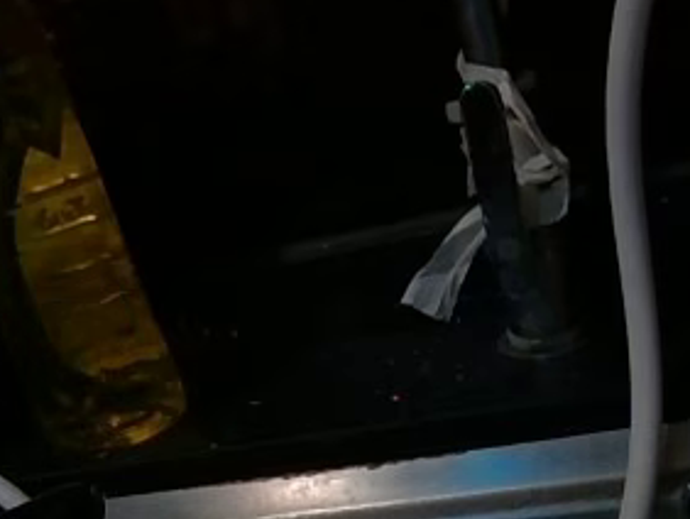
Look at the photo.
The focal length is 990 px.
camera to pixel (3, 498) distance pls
about 42.5 cm
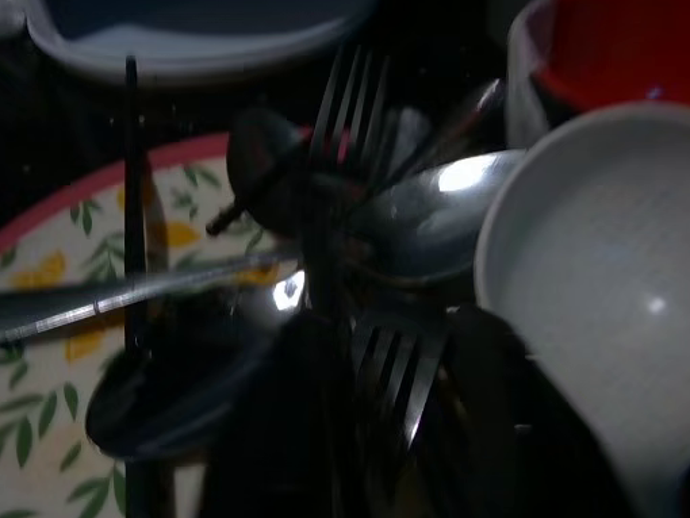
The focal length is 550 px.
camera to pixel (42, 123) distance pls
about 28.6 cm
